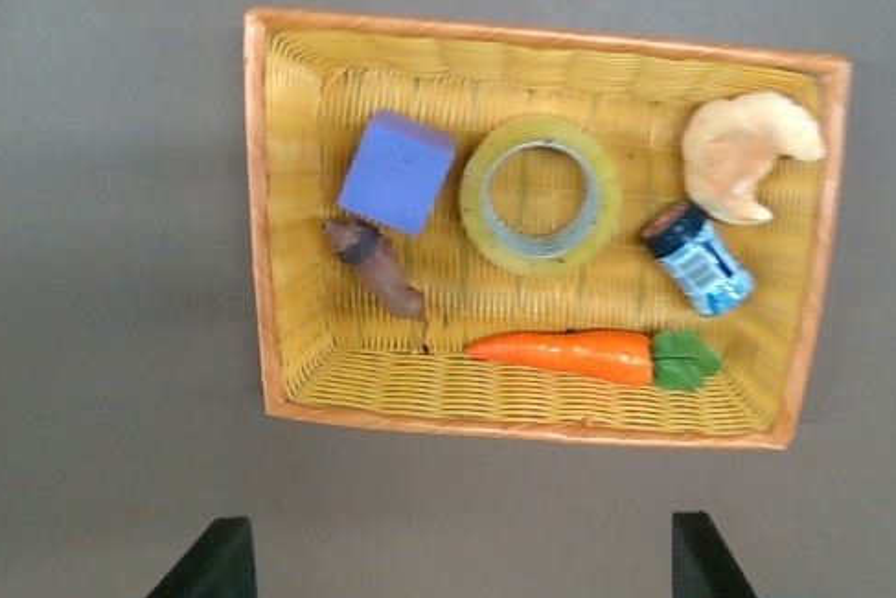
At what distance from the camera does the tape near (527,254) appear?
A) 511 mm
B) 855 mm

A

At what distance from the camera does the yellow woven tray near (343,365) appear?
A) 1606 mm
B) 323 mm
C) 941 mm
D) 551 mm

D

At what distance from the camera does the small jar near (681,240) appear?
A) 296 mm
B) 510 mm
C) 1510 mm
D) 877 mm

B

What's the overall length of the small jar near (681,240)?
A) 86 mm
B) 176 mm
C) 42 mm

A

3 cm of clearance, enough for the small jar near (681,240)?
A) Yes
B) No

B

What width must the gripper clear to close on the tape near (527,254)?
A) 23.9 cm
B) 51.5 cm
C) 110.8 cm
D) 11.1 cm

D

